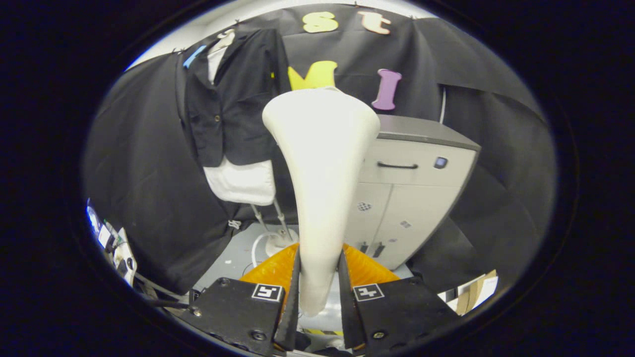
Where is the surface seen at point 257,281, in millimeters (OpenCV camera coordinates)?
(-40, 72, 74)

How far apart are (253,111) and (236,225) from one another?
143.7cm

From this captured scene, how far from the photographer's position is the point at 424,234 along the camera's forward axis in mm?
515

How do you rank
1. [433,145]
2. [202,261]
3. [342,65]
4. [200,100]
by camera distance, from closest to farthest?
1. [433,145]
2. [200,100]
3. [342,65]
4. [202,261]

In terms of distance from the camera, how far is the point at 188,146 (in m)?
0.485

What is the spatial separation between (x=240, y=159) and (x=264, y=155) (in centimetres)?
8.1

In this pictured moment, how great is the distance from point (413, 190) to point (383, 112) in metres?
0.571

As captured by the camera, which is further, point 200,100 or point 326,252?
point 200,100

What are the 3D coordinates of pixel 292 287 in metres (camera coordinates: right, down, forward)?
(-0.017, 0.072, 0.072)

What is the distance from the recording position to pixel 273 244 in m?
1.089

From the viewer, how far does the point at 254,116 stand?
411 mm

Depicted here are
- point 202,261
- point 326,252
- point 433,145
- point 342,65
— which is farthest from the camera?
point 202,261

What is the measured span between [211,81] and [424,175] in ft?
2.479

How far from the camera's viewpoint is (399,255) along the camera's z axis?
62.9 centimetres

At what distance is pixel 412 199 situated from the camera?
42.7 cm

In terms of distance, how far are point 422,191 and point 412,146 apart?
172mm

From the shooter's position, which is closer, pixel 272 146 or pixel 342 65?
pixel 272 146

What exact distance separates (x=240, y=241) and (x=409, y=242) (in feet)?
4.544

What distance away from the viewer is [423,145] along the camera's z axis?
1.045 feet

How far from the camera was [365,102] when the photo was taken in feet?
2.403

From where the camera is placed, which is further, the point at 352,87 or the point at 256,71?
the point at 352,87

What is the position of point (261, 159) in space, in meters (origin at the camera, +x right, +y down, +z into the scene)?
(-0.187, -0.075, 0.469)

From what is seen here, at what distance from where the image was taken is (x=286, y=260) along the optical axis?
106mm
